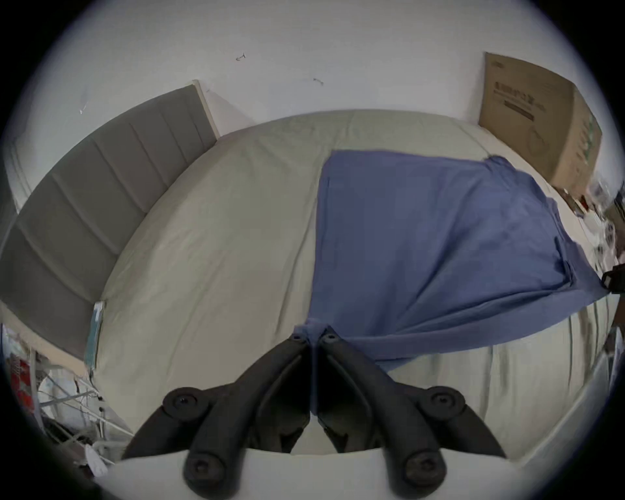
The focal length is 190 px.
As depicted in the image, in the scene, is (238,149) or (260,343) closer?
(260,343)

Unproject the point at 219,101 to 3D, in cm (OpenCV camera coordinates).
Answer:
(-48.7, -78.2, 67.8)

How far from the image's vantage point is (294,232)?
25.7 cm

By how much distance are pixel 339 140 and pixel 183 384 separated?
591mm

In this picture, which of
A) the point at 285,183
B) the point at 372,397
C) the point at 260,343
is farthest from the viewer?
the point at 285,183

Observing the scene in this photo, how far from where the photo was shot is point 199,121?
25.17 inches

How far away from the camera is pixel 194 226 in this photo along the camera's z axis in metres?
0.316

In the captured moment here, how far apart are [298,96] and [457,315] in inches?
39.59

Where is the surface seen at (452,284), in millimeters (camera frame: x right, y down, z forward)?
(154, 37, 164)

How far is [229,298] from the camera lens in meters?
0.209

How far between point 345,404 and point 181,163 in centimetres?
85.8

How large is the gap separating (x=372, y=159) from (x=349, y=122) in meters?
0.351

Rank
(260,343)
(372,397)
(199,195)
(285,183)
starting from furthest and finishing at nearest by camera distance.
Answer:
(199,195) → (285,183) → (260,343) → (372,397)

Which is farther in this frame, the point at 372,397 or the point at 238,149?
the point at 238,149

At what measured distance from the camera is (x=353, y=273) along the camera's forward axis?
201mm

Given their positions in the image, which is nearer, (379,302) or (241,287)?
(379,302)

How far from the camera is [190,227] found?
32.0 cm

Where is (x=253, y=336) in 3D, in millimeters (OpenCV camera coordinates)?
(-63, 91, 177)

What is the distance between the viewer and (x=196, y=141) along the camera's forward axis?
0.638 metres

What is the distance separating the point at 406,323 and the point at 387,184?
0.744 ft

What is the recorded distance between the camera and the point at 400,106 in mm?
674

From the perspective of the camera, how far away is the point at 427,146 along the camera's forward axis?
1.261 feet

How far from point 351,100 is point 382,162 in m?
0.661
